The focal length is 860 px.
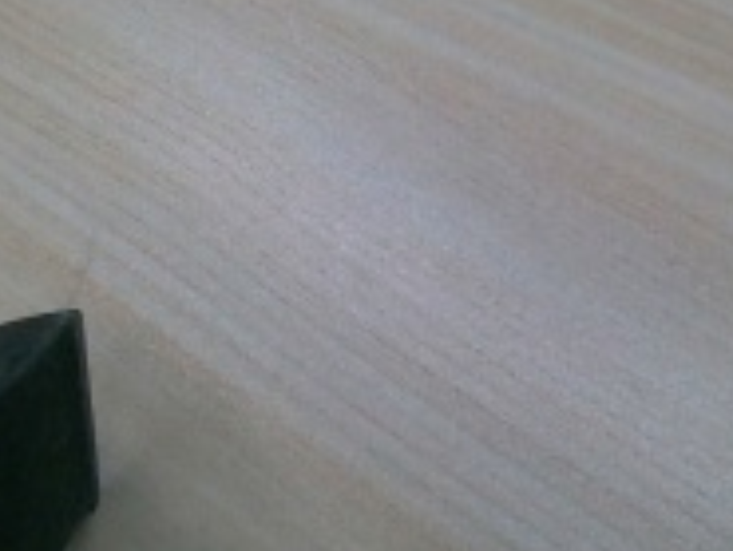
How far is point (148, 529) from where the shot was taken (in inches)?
3.83

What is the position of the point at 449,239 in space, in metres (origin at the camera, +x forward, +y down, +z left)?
(0.111, -0.005, -0.011)

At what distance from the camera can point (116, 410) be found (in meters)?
0.104

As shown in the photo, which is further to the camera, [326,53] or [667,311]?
[326,53]

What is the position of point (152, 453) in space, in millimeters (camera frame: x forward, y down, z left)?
(101, 21, 25)

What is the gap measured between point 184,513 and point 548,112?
0.071 meters

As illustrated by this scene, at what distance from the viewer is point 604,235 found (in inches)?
4.33

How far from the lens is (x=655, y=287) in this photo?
10.6cm

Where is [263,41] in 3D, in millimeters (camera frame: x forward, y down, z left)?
(128, -34, 15)

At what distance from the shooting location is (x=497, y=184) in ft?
0.375

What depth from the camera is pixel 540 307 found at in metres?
0.106

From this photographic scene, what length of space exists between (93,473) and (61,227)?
0.035 m

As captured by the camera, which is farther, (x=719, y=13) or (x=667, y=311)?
(x=719, y=13)

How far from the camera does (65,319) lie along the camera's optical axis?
80 millimetres

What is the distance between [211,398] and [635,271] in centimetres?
5.5

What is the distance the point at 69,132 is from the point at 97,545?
5.7 cm

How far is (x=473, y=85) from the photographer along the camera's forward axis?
0.122 meters

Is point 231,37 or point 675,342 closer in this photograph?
point 675,342

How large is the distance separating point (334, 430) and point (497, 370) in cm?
2.1

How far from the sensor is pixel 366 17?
0.129 m

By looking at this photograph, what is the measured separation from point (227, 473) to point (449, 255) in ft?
0.125
